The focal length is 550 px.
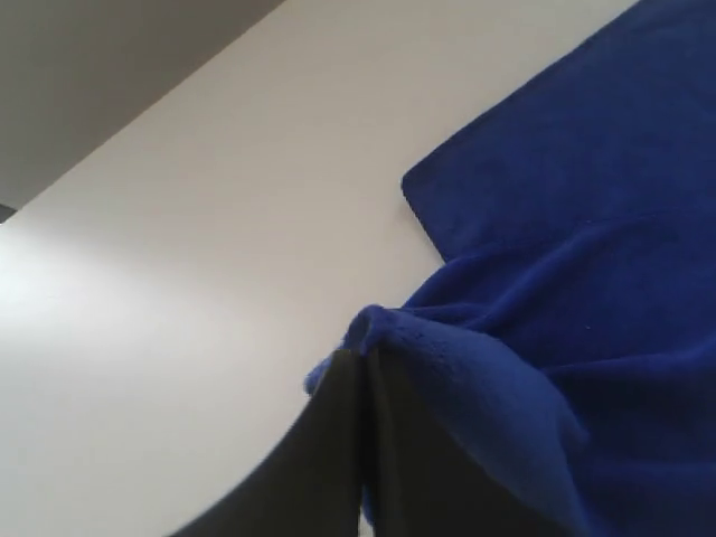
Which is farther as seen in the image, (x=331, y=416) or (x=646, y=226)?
(x=646, y=226)

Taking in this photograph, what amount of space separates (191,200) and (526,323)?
0.300 metres

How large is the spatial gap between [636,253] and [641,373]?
0.214 feet

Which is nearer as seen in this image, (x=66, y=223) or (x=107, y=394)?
(x=107, y=394)

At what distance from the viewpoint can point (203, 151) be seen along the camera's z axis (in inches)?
19.39

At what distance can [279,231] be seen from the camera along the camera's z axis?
0.421m

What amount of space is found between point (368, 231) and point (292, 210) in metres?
0.070

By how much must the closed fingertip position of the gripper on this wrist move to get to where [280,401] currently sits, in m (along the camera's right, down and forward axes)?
(-0.052, 0.073, 0.248)

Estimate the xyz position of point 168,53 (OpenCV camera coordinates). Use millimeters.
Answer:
(-215, -218, 635)

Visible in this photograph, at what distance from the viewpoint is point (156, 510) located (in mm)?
378

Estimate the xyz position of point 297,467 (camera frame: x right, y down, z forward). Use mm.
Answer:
(-8, 30, 74)

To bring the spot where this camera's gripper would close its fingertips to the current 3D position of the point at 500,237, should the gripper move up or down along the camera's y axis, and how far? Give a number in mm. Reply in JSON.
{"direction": "up", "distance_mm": 36}

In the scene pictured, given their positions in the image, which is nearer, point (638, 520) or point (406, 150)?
point (638, 520)

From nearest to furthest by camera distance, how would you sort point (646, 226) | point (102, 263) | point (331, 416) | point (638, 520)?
point (331, 416) < point (638, 520) < point (646, 226) < point (102, 263)

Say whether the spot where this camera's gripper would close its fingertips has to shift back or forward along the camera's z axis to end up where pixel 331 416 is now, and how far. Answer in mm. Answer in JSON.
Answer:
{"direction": "back", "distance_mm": 32}

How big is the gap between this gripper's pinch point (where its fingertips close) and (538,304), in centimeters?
21.2

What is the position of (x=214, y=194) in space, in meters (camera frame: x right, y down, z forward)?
(-0.120, -0.042, 0.467)

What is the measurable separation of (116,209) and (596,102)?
411 millimetres

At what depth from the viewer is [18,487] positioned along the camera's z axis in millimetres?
439

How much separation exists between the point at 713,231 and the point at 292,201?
27.3 cm

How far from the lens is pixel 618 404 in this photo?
272 millimetres

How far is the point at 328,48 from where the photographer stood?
1.547ft

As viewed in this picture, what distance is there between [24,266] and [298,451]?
55.9 cm

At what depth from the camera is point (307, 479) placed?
0.232 ft

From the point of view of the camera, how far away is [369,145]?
1.358ft

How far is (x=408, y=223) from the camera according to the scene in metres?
0.374

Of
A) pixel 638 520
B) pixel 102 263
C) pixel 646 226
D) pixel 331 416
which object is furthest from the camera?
pixel 102 263
